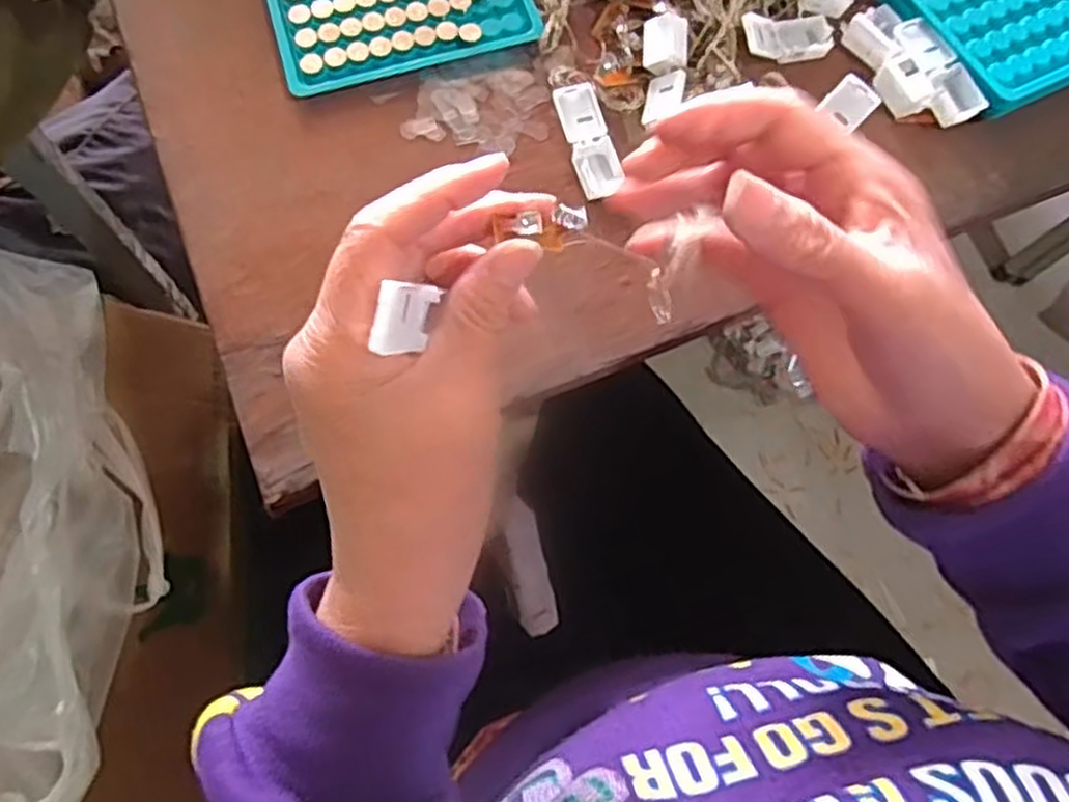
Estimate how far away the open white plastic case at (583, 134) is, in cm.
37.7
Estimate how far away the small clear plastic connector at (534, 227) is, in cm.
23.5
